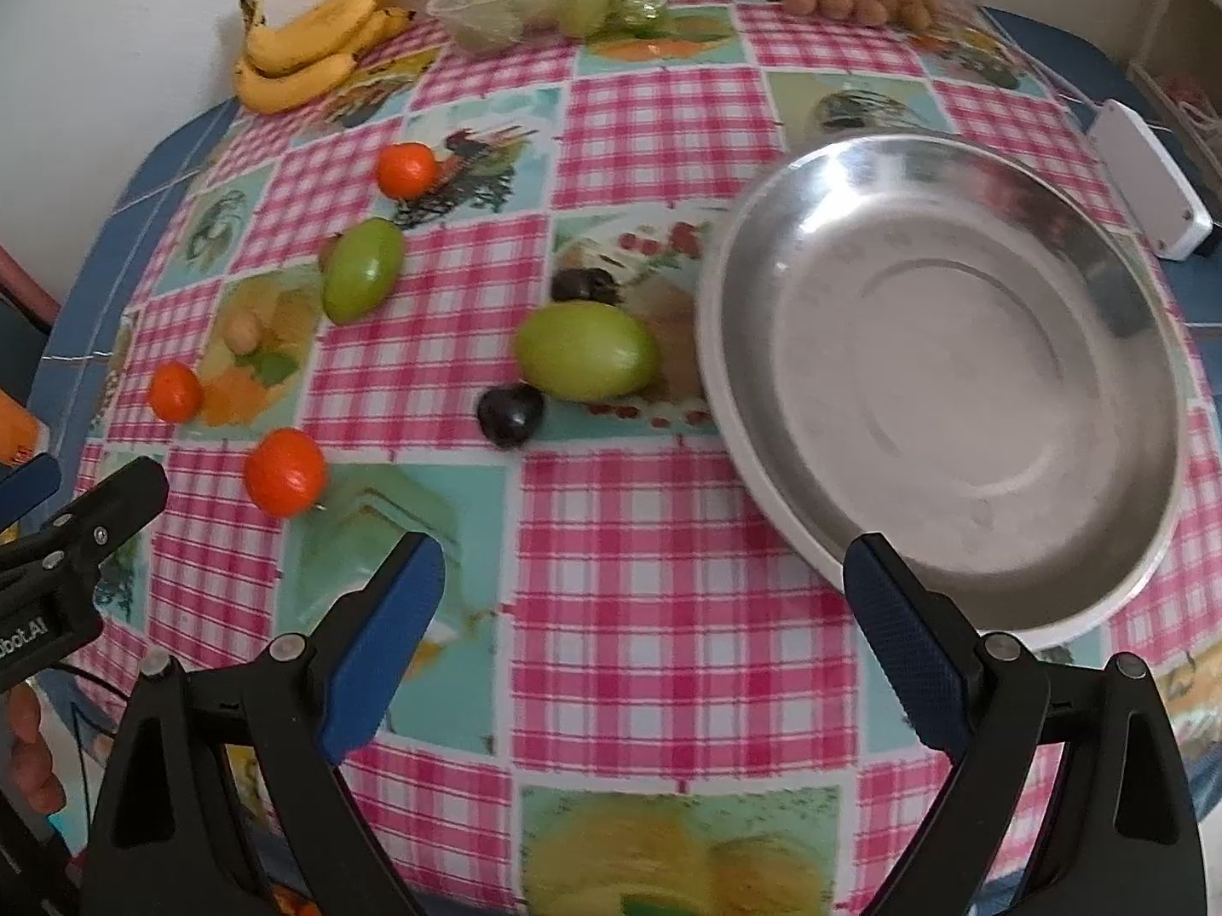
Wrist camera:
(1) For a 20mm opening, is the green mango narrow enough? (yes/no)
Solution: no
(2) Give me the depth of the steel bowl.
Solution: About 198mm.
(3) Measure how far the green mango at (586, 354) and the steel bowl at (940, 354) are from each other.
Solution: 149mm
